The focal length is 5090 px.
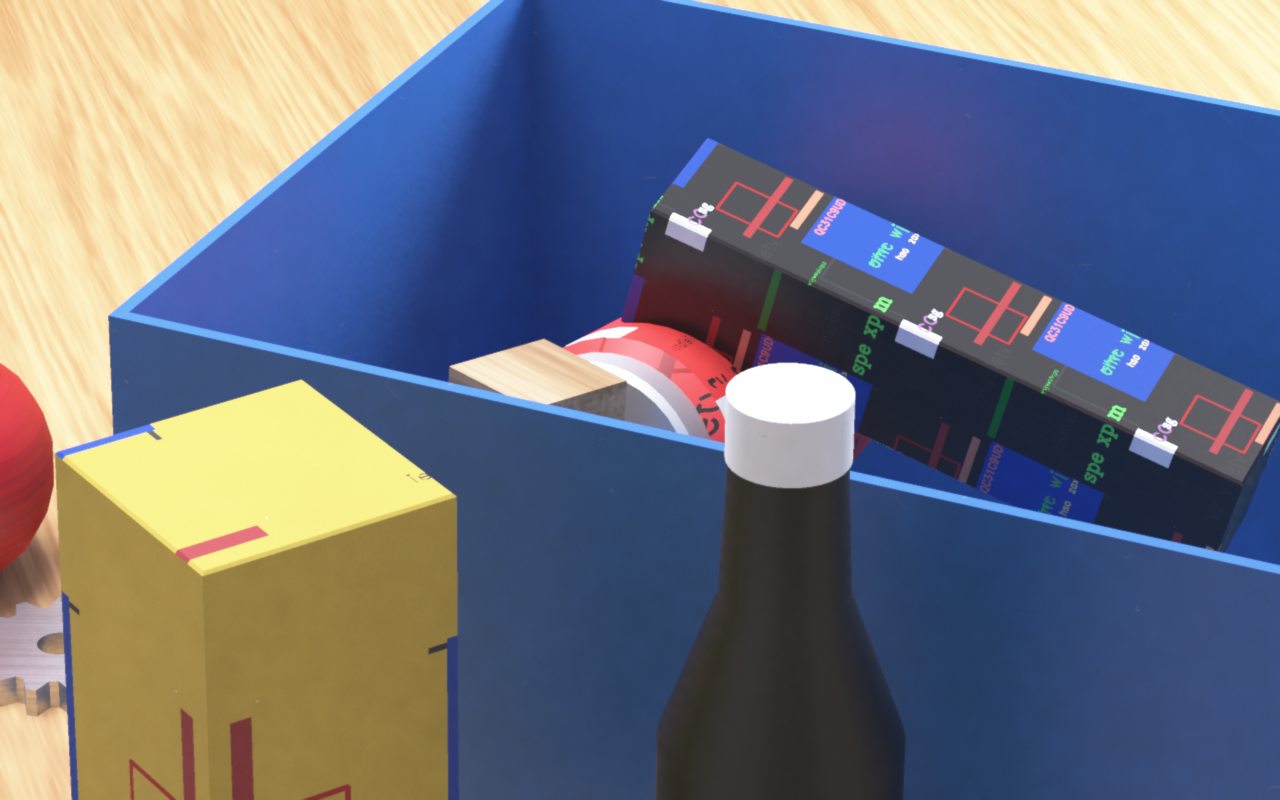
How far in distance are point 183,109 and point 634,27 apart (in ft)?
1.202

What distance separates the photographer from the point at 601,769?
4.413ft

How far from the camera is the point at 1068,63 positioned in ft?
6.297

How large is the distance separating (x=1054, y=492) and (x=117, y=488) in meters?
0.322

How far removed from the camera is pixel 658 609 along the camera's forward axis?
1.315 m

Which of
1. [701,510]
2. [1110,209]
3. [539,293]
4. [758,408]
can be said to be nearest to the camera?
[758,408]

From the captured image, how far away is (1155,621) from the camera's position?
4.112ft

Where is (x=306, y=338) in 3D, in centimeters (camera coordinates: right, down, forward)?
(-9.5, -1.8, 145.6)

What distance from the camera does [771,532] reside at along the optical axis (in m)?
1.183

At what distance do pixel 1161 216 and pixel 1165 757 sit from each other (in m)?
0.272

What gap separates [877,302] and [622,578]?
0.444 feet

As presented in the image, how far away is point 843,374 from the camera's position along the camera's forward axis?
141.9 centimetres

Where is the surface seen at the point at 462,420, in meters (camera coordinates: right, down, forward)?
(-0.046, 0.005, 1.315)

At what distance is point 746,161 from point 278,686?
0.308 m

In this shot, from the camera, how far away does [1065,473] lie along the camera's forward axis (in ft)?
4.611

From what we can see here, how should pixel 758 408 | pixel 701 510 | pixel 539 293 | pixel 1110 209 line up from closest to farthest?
pixel 758 408
pixel 701 510
pixel 1110 209
pixel 539 293

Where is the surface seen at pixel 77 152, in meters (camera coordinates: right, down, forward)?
(-0.203, -0.089, 1.840)

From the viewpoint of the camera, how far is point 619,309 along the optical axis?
1594 millimetres

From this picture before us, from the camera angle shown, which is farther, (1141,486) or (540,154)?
(540,154)

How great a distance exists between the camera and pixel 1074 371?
1401 mm

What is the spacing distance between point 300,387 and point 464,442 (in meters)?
0.087

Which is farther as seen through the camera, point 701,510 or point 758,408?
point 701,510
